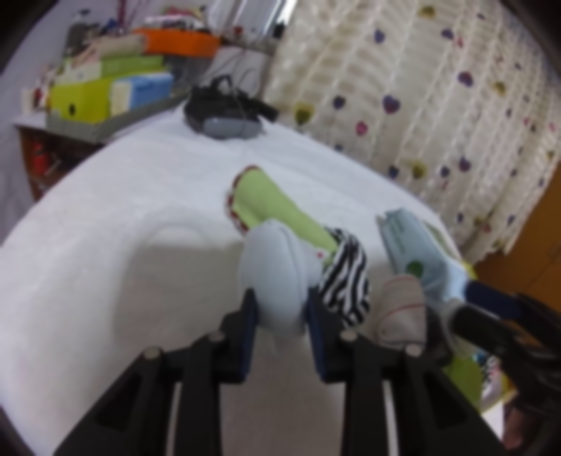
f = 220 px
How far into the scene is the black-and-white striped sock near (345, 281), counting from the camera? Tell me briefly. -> Close to 15.7 cm.
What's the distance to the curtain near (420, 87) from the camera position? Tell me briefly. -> 43.2 cm.
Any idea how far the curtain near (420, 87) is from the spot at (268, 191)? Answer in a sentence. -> I'd say 65.8 cm.
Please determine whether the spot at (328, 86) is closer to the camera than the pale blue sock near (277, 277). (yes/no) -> No.
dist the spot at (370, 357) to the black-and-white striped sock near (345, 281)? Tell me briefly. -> Roughly 9.6 cm in a straight line.
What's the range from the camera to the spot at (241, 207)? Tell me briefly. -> Somewhere near 19.6 cm.
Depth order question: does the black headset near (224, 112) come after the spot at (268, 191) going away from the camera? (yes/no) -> Yes.
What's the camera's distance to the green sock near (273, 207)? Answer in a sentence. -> Its depth is about 17.2 cm.
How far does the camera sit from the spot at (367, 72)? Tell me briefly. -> Roughly 45.7 cm from the viewpoint.
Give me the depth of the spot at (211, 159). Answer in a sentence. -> That's 27.4 cm.
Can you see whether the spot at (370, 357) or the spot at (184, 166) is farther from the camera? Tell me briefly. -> The spot at (184, 166), by depth.
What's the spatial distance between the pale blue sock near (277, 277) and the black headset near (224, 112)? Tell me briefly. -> Approximately 30.9 cm.
